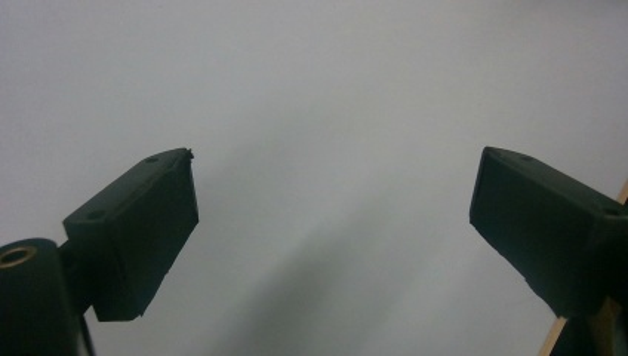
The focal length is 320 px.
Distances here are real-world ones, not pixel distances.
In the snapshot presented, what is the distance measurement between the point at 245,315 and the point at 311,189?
0.219 ft

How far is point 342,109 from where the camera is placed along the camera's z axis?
0.192 meters

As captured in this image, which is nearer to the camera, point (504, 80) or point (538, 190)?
point (538, 190)

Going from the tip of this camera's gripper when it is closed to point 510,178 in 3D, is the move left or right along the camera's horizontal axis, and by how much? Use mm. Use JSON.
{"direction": "right", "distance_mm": 45}

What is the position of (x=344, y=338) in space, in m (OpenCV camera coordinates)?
(0.013, 0.069, 0.138)

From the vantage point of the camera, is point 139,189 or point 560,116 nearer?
point 139,189

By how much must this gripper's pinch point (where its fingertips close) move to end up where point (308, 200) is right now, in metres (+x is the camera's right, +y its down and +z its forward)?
(-0.007, 0.016, 0.055)

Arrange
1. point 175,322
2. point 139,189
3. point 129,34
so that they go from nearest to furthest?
point 139,189
point 175,322
point 129,34

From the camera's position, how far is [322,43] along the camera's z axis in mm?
214

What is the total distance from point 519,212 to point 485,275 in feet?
0.318

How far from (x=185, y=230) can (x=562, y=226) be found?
93mm

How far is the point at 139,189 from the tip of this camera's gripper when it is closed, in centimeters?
5.7

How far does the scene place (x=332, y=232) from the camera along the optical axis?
15.8 centimetres

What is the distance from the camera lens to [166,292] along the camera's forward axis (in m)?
0.135

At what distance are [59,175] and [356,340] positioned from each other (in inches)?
6.09

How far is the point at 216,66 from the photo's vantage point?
0.192 meters

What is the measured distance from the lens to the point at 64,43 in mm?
183

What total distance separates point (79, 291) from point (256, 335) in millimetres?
86

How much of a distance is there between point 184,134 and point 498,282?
0.582 ft

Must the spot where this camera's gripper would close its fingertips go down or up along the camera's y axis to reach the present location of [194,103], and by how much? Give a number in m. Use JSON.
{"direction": "up", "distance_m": 0.037}

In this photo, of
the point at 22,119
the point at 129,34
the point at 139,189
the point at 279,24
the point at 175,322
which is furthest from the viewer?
the point at 279,24

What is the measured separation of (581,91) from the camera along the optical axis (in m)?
0.233

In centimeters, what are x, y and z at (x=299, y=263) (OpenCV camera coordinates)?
(-0.7, 3.9, 14.8)

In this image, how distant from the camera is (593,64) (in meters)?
0.249

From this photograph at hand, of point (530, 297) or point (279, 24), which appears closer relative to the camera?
point (530, 297)

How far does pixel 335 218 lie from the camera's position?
0.528 ft

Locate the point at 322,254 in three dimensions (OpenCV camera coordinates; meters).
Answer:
(0.004, 0.036, 0.152)
